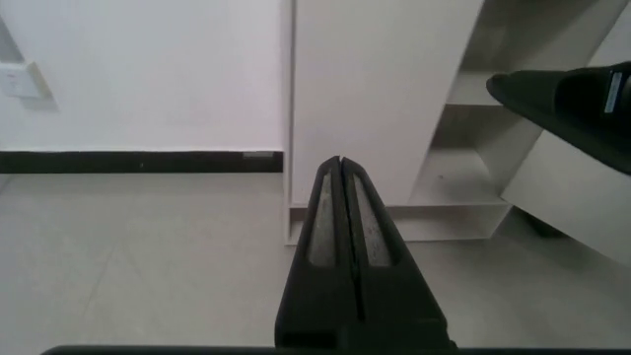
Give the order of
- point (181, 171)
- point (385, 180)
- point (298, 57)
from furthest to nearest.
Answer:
point (181, 171) > point (385, 180) > point (298, 57)

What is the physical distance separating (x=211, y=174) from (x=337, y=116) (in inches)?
16.88

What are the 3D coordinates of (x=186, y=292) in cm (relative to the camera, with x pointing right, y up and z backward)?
(-23.0, -19.8, -57.7)

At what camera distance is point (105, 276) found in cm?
58.5

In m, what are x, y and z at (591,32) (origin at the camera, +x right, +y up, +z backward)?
(0.391, 0.213, -0.450)

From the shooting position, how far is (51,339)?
19.94 inches

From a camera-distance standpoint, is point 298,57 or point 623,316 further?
point 623,316

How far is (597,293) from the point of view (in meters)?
0.65

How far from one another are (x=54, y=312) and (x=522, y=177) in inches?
33.68

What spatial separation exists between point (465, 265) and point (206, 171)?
2.046 ft

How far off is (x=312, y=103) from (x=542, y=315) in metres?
0.59

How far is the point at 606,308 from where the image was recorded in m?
0.63

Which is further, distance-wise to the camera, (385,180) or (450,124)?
(450,124)

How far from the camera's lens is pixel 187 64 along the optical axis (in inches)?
24.74

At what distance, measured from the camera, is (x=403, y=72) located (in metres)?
0.43

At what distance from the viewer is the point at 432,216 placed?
73.9 centimetres

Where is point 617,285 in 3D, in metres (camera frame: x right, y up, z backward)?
(0.634, -0.215, -0.666)

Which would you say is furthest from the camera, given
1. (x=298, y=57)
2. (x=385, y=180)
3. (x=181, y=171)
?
(x=181, y=171)

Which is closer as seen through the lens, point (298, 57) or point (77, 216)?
point (298, 57)

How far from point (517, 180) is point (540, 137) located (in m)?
0.10

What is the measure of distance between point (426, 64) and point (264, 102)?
1.229 ft

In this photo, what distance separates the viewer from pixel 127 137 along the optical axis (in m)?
0.72

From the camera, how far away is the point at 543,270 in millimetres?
675
